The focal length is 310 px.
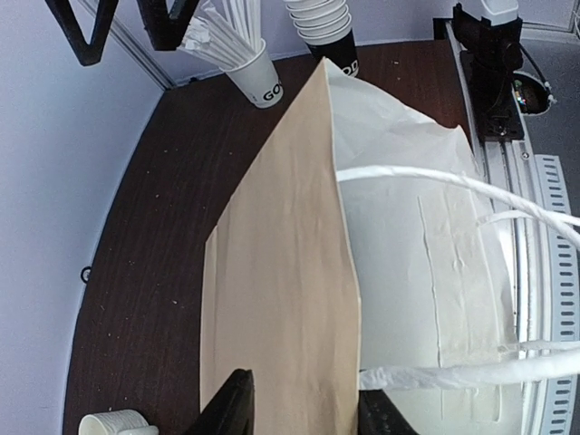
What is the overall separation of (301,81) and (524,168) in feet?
1.334

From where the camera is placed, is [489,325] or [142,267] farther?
[142,267]

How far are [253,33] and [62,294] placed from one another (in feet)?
2.080

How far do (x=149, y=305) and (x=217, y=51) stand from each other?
40.8 cm

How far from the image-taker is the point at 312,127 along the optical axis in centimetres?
13.5

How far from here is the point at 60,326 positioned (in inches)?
19.63

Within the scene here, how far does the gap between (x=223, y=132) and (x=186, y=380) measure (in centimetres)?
42.9

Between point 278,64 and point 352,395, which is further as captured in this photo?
point 278,64

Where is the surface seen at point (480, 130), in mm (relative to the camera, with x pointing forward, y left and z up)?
(350, -249, 130)

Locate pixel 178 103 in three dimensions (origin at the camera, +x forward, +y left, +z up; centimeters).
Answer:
(65.9, 28.8, 29.6)

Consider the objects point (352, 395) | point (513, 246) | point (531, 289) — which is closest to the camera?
point (352, 395)

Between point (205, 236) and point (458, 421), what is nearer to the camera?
point (458, 421)

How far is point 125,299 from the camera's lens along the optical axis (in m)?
0.476

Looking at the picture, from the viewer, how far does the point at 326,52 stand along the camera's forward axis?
0.423 metres

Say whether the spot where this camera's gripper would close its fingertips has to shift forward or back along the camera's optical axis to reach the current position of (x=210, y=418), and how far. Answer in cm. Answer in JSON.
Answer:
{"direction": "back", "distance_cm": 3.0}

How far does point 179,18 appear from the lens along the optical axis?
0.379ft

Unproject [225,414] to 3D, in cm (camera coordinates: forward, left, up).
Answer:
(6.5, 1.8, -4.7)

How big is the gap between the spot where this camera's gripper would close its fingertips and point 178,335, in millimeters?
378

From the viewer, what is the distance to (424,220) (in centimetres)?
34.0

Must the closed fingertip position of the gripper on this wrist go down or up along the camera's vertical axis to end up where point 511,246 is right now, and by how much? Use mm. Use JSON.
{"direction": "up", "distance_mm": 30}

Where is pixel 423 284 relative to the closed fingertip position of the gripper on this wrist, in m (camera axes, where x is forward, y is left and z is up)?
(0.222, -0.138, -0.011)

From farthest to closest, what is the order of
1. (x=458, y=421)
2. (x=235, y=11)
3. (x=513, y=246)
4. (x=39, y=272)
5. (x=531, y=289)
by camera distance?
(x=39, y=272)
(x=235, y=11)
(x=513, y=246)
(x=531, y=289)
(x=458, y=421)

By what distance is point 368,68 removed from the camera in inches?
18.94

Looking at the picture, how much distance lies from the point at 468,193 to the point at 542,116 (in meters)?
0.192

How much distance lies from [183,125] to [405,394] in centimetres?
63.3

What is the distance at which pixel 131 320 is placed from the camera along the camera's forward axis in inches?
17.80

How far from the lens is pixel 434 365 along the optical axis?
276 mm
